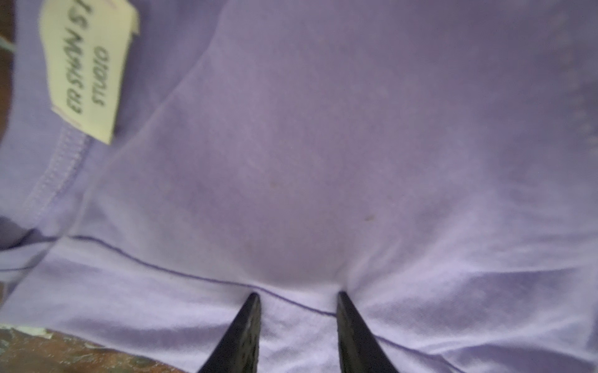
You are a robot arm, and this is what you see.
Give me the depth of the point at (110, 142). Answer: The point at (110, 142) sits about 6.6 cm away.
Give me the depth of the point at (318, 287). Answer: The point at (318, 287) sits about 9.1 cm away.
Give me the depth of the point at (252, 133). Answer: The point at (252, 133) sits about 6.4 cm away.
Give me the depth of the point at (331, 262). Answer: The point at (331, 262) sits about 8.6 cm away.
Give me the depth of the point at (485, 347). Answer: The point at (485, 347) sits about 10.7 cm away.
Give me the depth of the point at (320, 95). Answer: The point at (320, 95) sits about 6.0 cm away.
